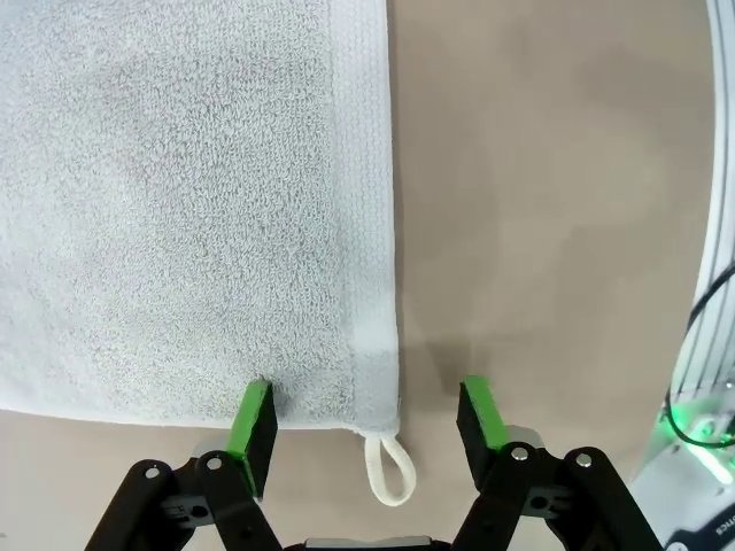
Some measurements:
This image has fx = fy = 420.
Seen from the camera, the towel at (195,195) lies at a depth of 0.13 m.
Seen from the camera, the spot at (142,195) lies at a depth of 0.13 m.
Seen from the camera, the spot at (620,427) lies at a depth of 0.17 m.
Seen from the camera, the spot at (363,40) lies at a depth of 0.11 m.
Seen from the camera, the spot at (387,455) lies at a depth of 0.17 m.
Seen from the camera, the spot at (526,372) lies at a depth of 0.15 m.
Along the camera's viewing axis, the spot at (317,57) is 0.11 m out.
